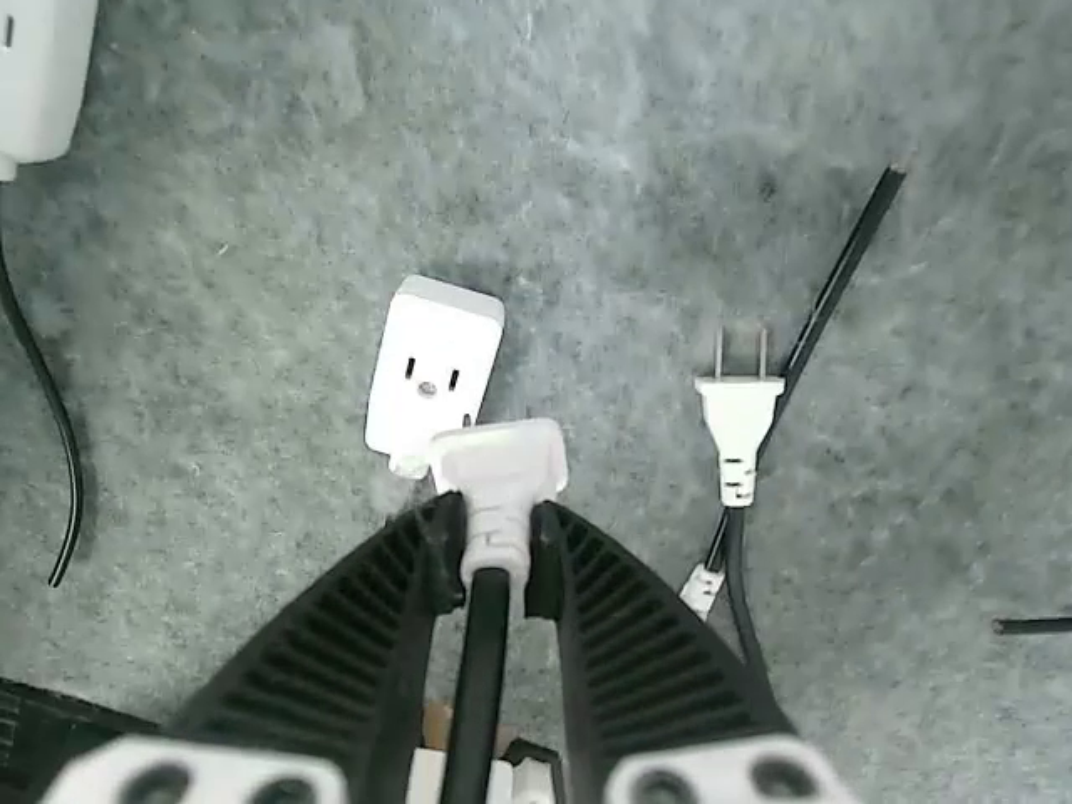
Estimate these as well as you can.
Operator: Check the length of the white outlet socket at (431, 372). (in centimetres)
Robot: Approximately 5.9 centimetres.
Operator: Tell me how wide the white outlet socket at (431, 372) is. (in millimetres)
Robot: 30 millimetres or so.
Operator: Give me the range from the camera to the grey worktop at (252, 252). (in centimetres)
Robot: The camera is 21.3 centimetres from the grey worktop at (252, 252).
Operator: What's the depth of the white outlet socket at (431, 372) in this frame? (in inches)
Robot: The camera is 8.0 inches from the white outlet socket at (431, 372).
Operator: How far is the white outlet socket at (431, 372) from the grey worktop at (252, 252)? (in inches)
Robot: ~2.5 inches
